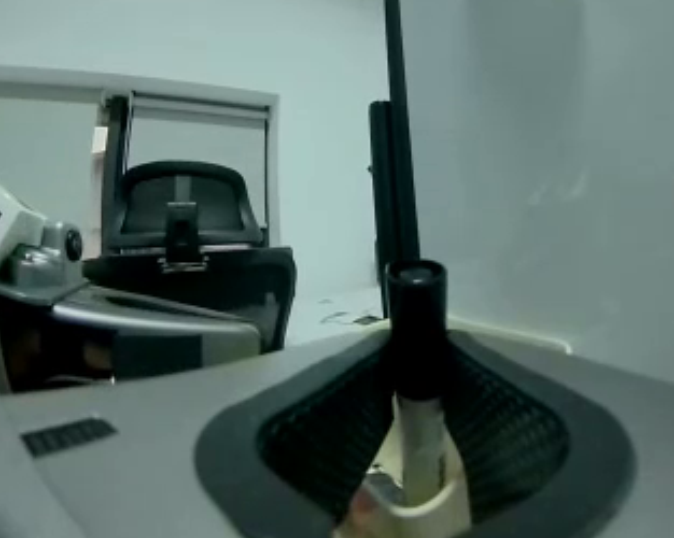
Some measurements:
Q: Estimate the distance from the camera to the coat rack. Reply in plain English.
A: I don't see the coat rack anywhere in the frame.
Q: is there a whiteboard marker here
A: Yes
